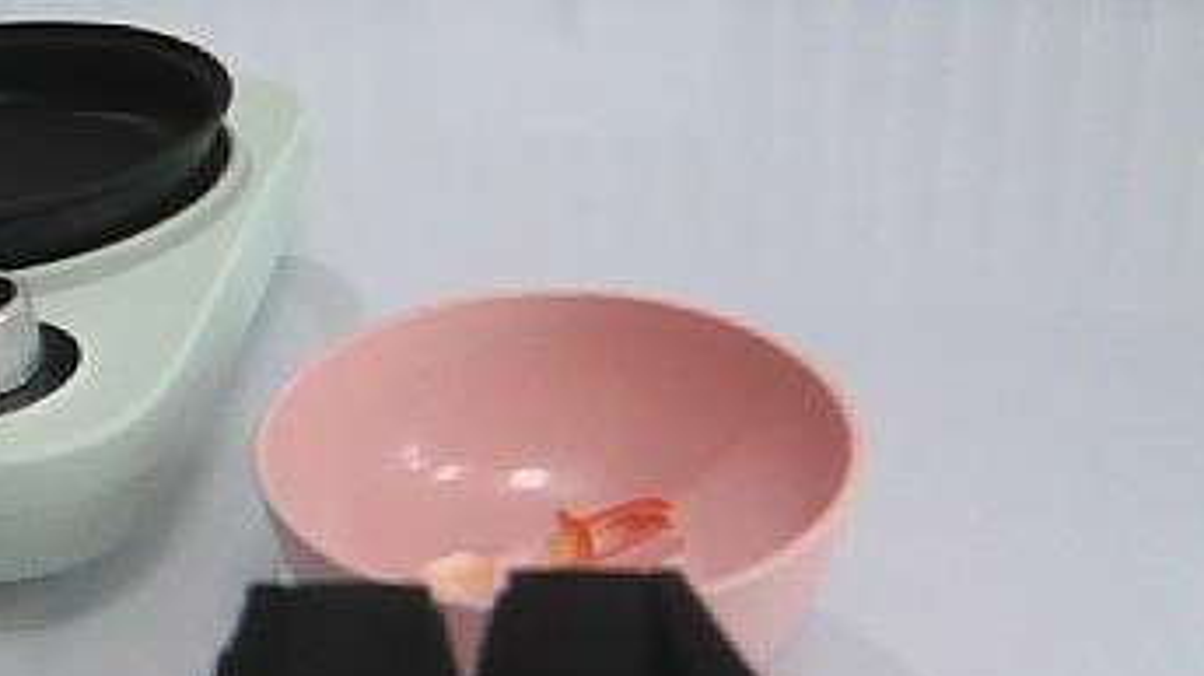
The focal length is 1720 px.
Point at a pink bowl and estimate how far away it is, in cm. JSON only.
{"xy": [551, 450], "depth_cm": 43.2}
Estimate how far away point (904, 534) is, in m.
0.439
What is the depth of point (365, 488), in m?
0.407
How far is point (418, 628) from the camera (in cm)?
10.7
